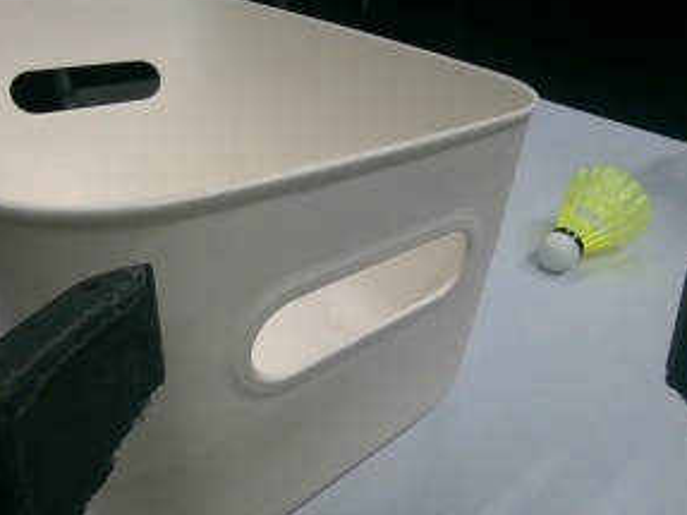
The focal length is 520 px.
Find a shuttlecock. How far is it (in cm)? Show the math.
Location: (606, 214)
Edge pixels: (549, 233), (641, 187)
Apparent span = √((641 - 549)² + (233 - 187)²) = 103 px
Actual span ≈ 7.4 cm
Distance from the camera = focal length × actual span / apparent span = 520 × 7.4 / 103 = 37.4 cm
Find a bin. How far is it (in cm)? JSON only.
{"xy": [209, 135], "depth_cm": 36.1}
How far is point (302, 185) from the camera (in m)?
0.115
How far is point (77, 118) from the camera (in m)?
0.310
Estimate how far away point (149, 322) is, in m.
0.081
